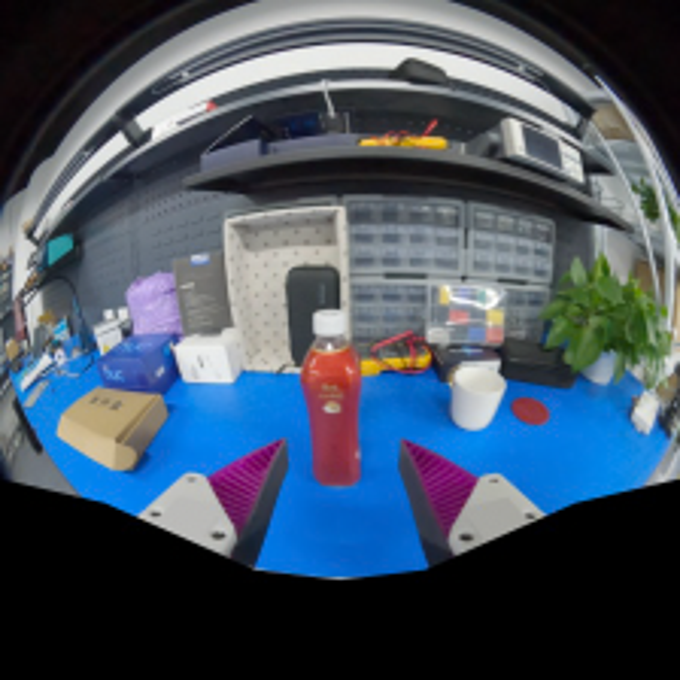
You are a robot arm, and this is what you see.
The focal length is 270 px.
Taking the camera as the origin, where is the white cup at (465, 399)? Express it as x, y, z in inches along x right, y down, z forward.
[7.3, 3.5, 14.0]
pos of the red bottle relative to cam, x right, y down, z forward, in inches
[-0.3, 1.1, 9.6]
